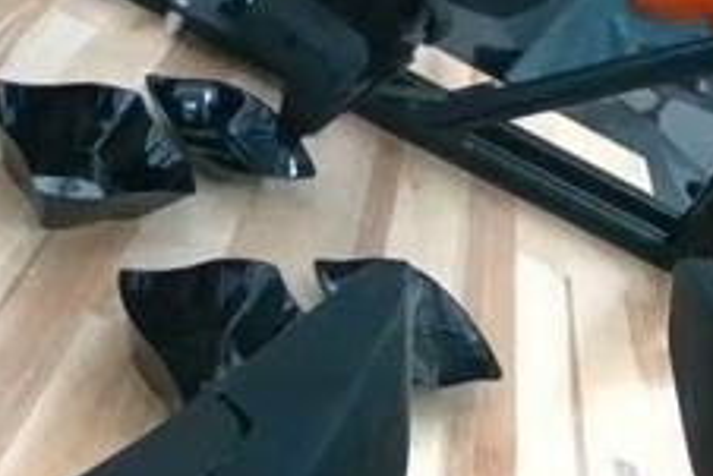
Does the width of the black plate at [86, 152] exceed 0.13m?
No.

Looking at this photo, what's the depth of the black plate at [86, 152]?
0.529m.

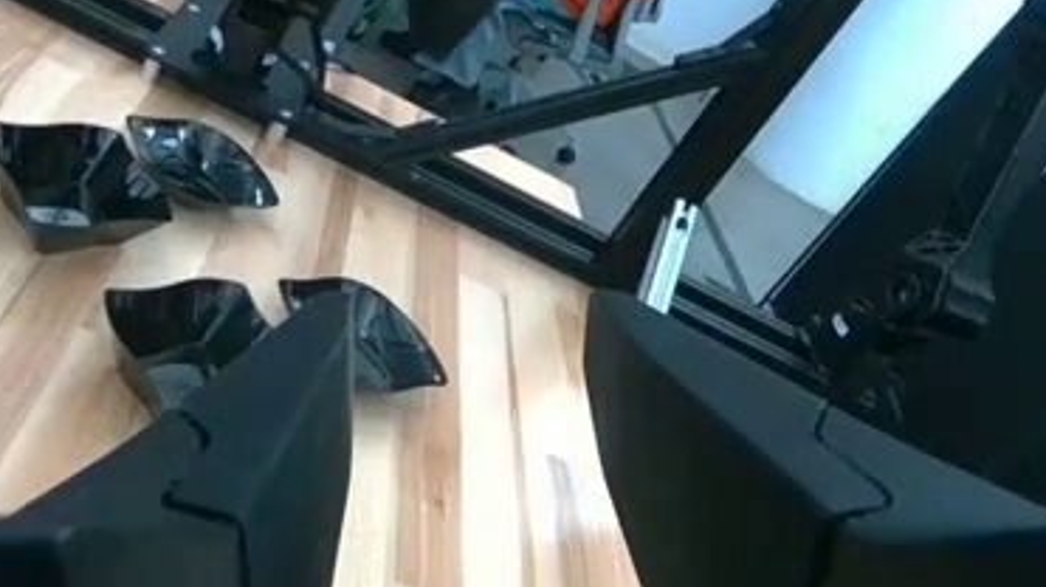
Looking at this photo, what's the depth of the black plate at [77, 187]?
0.531m.

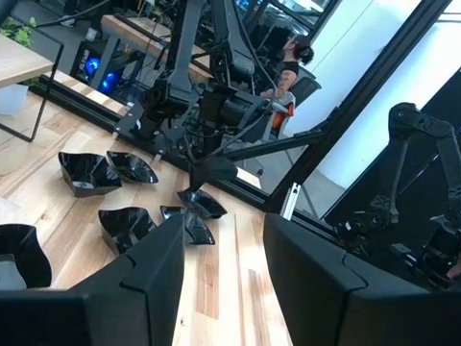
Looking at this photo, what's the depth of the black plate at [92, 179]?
0.526m.

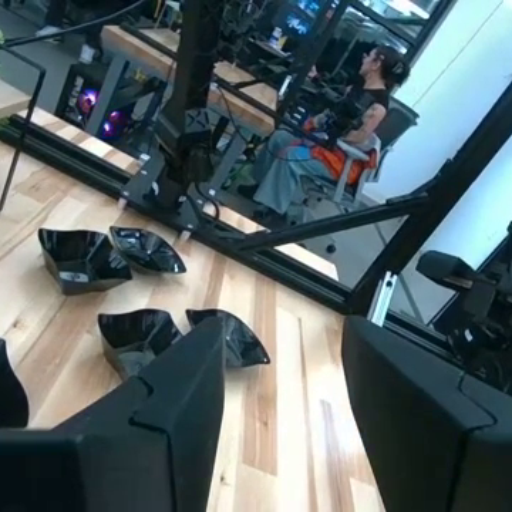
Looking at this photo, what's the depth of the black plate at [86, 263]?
0.530m.

